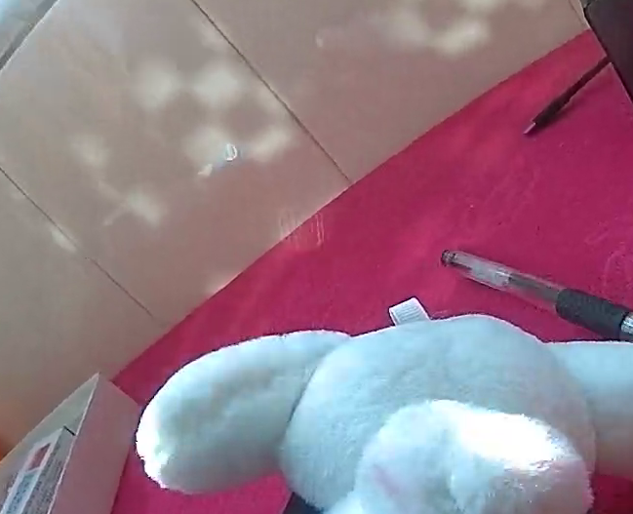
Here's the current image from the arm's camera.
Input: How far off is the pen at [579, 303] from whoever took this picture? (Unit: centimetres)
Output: Around 17.0 centimetres.
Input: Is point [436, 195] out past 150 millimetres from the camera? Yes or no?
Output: Yes.
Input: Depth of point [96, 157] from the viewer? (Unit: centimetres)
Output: Its depth is about 42.7 centimetres.
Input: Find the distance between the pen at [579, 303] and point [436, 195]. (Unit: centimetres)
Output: It's about 15.9 centimetres.
